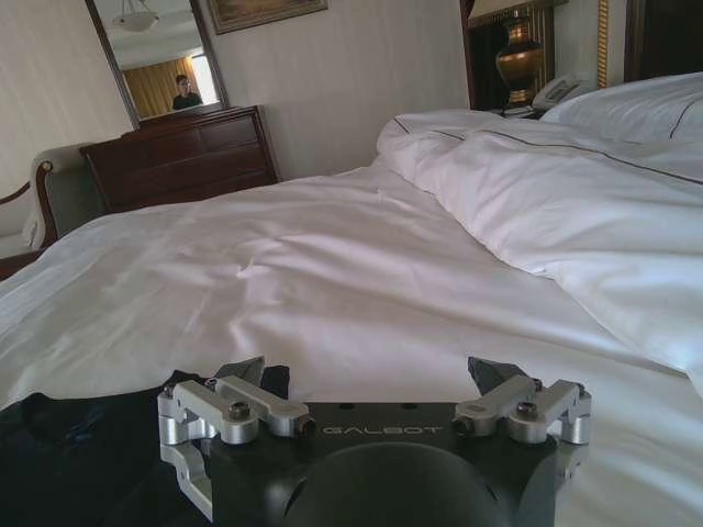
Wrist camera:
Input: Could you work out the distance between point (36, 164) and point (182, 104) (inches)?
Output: 40.9 inches or so.
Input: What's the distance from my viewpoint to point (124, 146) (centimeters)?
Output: Roughly 272.4 centimeters.
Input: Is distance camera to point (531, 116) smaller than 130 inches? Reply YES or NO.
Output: YES
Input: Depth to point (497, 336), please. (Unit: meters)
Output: Its depth is about 0.412 meters.
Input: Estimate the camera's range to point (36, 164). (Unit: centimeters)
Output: Roughly 247.2 centimeters.
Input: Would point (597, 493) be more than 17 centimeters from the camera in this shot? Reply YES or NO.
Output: YES
